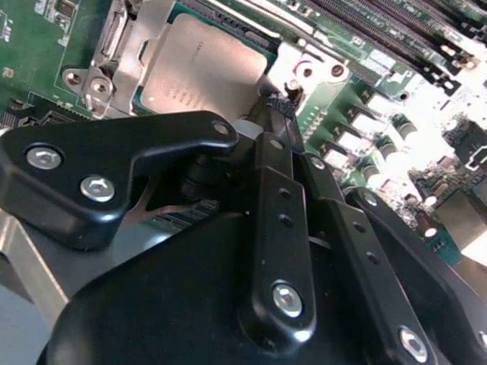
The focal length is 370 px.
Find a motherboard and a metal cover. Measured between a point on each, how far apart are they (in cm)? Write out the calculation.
Motherboard: at (398, 29), depth ≈ 14.1 cm
Metal cover: at (202, 69), depth ≈ 14.4 cm
Gap across the image ≈ 7.7 cm
Depth gap = 14.4 − 14.1 = 0.3 cm
Total distance = √(gap across the image² + depth gap²) = √(7.7² + 0.3²) = 7.7 cm
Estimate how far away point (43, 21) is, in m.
0.143
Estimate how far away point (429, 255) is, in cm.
10.3
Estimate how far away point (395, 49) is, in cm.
14.5
